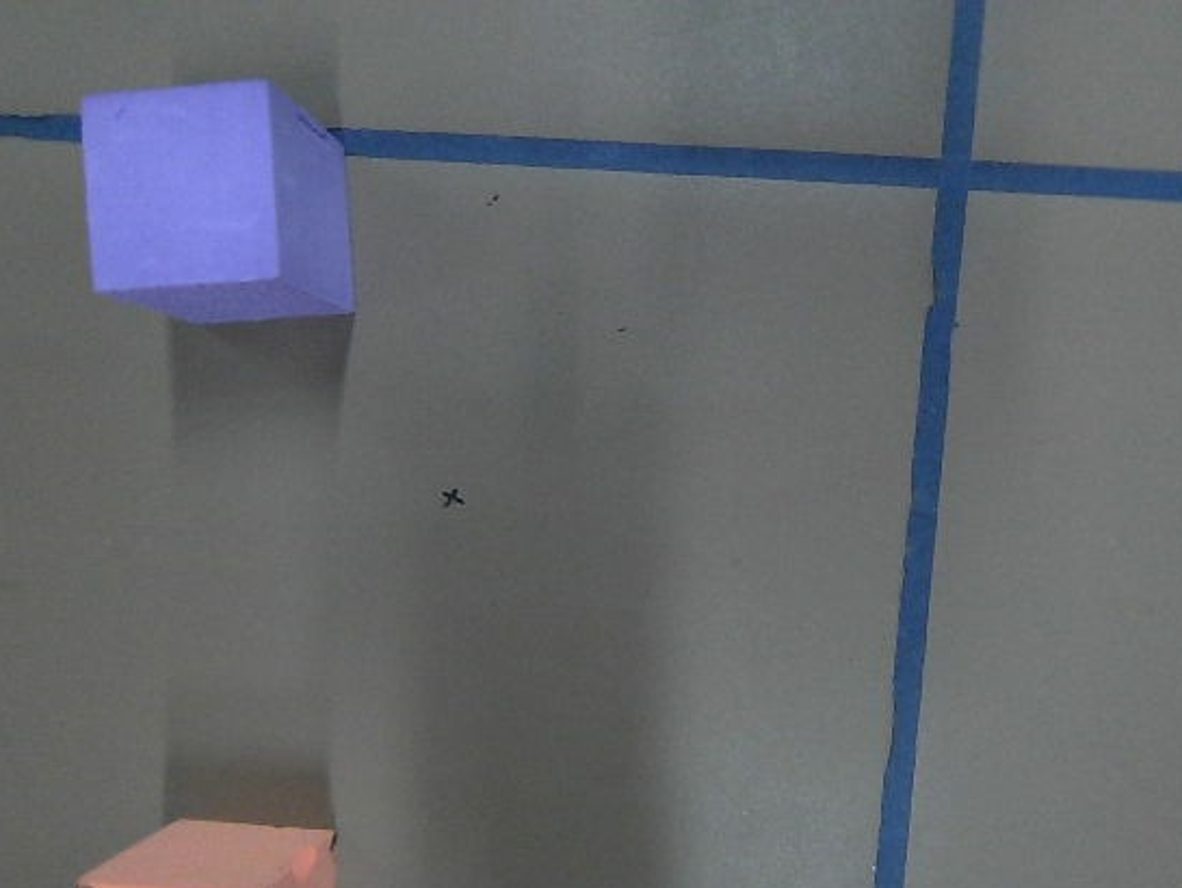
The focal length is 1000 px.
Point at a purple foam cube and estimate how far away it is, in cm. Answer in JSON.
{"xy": [215, 183], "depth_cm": 30.0}
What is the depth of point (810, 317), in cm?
34.8
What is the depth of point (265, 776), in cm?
36.6
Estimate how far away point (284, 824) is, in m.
0.366
